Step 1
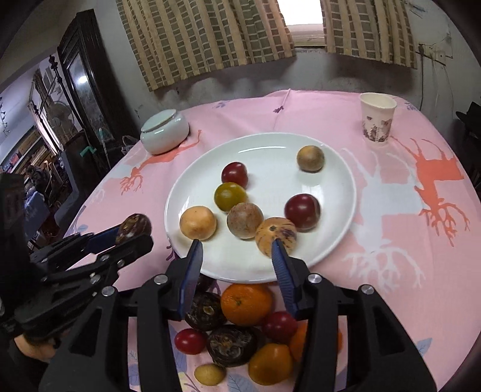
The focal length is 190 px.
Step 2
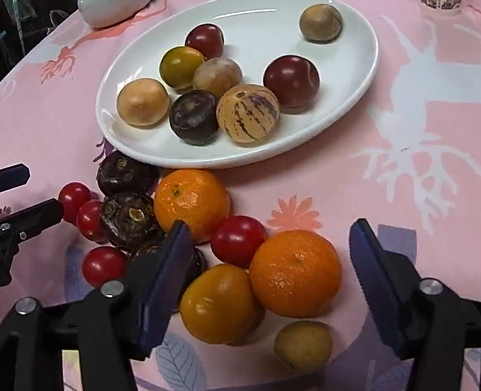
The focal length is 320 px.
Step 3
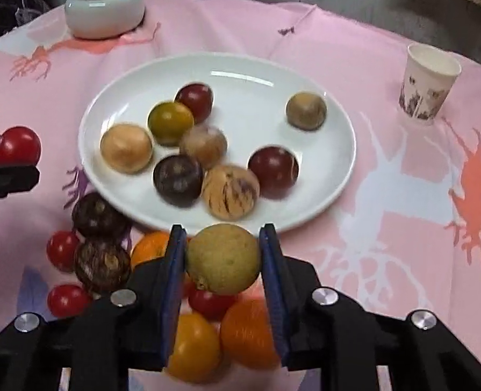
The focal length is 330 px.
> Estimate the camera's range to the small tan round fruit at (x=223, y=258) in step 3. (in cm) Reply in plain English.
Its depth is about 10.7 centimeters.
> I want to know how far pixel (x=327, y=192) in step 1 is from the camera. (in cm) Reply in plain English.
Approximately 22.5 centimeters.
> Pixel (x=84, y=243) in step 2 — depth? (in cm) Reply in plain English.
Estimated at 22.2 centimeters.
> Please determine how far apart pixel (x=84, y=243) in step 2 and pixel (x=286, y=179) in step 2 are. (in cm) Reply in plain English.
16.0 centimeters
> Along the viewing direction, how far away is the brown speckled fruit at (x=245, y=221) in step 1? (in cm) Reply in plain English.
I'd estimate 19.6 centimeters.
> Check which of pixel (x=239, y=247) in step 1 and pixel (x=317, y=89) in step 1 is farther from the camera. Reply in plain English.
The farther one is pixel (x=317, y=89) in step 1.
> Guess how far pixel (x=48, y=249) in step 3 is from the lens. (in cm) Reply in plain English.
It's about 21.0 centimeters away.
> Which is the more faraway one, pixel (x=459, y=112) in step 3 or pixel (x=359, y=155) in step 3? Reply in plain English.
Pixel (x=459, y=112) in step 3 is more distant.
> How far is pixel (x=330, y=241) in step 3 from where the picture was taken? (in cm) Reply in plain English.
I'd say 25.7 centimeters.
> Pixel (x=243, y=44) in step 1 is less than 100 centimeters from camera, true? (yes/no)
Yes.
